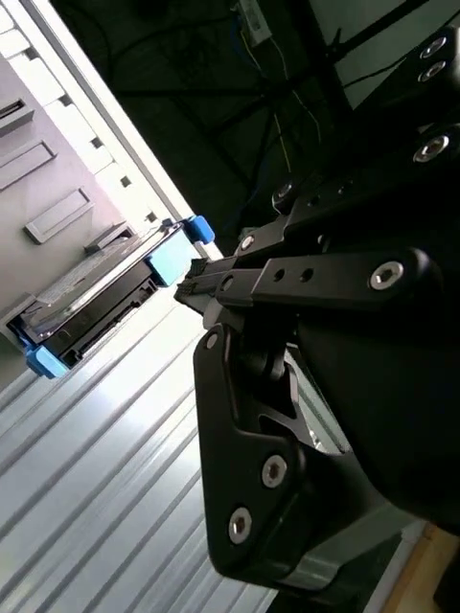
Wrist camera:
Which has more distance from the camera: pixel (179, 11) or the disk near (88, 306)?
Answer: pixel (179, 11)
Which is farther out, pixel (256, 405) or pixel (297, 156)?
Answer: pixel (297, 156)
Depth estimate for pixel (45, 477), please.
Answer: 32.5 cm
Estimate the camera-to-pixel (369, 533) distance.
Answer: 6.7 cm
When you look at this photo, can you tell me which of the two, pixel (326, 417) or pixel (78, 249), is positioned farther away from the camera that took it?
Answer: pixel (326, 417)
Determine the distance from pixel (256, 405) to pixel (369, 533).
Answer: 3.7 cm
